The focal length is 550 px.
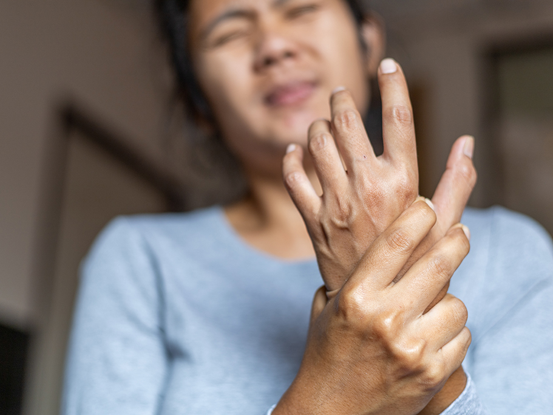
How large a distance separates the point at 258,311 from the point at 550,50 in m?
2.95

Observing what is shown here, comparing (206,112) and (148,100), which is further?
(148,100)

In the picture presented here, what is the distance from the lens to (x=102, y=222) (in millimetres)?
2745

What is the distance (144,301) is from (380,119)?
60cm

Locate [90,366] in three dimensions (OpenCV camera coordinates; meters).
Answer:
(-0.23, 0.20, 0.69)

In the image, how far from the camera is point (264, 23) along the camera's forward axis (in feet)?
2.74

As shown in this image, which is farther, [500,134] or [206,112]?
[500,134]

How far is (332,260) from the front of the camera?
1.59 feet

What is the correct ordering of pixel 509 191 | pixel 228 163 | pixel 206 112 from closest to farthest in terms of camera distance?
pixel 206 112, pixel 228 163, pixel 509 191

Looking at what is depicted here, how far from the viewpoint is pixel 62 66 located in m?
2.46

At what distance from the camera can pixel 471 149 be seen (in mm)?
587

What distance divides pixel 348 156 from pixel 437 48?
9.99 ft

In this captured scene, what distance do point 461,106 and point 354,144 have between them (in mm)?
2879

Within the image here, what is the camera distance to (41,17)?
2.38 metres

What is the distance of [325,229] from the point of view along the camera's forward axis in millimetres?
484

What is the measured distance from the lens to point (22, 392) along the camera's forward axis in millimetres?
2002

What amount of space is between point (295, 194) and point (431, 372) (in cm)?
19

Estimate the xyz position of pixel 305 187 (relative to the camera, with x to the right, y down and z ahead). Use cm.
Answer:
(3, -2, 51)

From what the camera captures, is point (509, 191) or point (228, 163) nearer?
point (228, 163)

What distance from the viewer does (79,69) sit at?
2.58 metres

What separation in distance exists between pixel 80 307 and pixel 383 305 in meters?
0.51

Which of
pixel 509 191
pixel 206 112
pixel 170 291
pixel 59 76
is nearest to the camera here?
pixel 170 291

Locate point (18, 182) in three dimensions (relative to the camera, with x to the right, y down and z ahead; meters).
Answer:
(-1.01, -0.10, 2.14)
